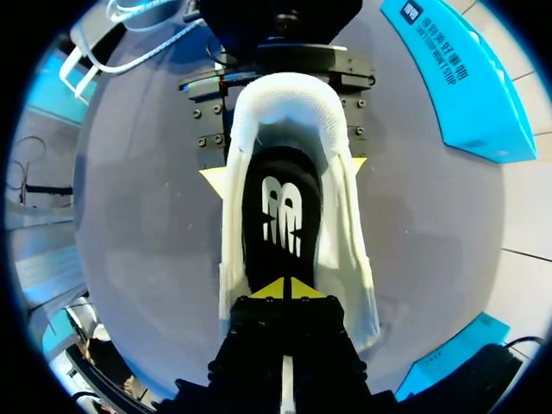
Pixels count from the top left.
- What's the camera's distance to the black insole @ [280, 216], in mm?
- 108mm.
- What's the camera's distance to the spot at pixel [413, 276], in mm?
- 186mm.
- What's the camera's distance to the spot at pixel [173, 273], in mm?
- 169mm.
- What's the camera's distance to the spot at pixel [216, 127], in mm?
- 102mm.
